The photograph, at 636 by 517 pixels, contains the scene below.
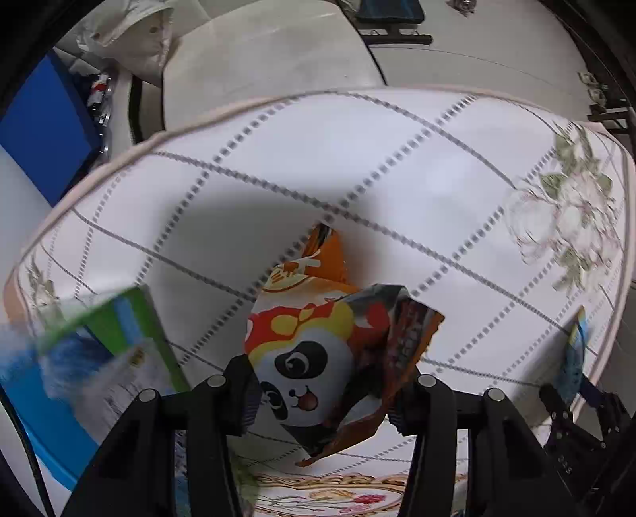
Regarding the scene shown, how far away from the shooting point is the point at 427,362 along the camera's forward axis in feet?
0.414

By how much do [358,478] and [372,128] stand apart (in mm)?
277

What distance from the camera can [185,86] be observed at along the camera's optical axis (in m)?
0.323

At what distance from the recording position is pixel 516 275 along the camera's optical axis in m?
0.109

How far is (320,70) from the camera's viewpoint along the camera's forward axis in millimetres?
319

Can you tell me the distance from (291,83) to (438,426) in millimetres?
467

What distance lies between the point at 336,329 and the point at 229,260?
0.068m

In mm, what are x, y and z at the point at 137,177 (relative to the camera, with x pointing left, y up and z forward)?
(102, 51, 101)

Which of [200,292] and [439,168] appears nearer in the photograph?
[439,168]

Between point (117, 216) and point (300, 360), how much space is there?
136mm

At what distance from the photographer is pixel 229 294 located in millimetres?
118

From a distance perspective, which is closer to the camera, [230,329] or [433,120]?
[433,120]

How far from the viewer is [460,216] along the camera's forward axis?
0.102 m

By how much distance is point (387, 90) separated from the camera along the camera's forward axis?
0.087m

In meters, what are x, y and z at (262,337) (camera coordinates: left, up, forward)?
(0.019, -0.022, 0.077)

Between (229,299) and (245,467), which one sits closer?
(229,299)

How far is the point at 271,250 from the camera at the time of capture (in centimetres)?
11.0
